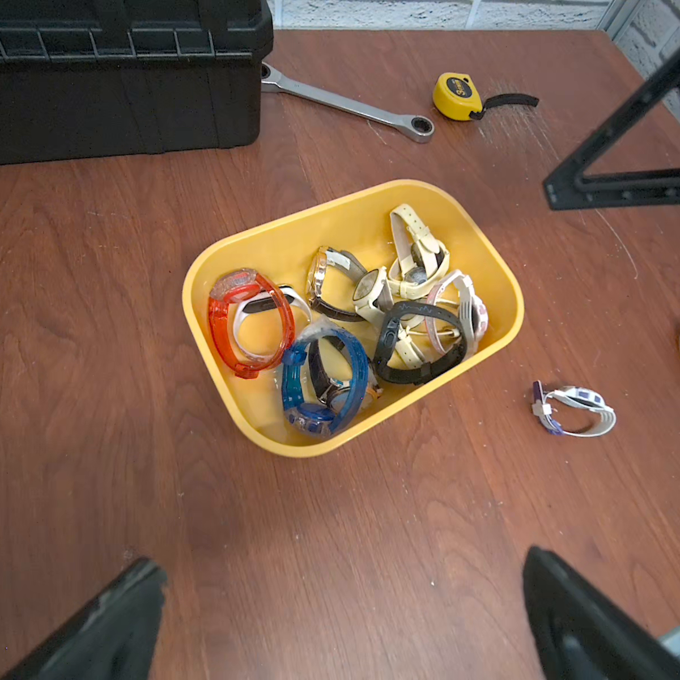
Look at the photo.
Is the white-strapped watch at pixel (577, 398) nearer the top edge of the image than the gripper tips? Yes
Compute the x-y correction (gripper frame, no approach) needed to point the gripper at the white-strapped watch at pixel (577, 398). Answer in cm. Right by 19.9 centimetres / down by 10.1 centimetres
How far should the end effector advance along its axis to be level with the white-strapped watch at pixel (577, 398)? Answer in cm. 21.5 centimetres
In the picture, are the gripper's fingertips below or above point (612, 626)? Above
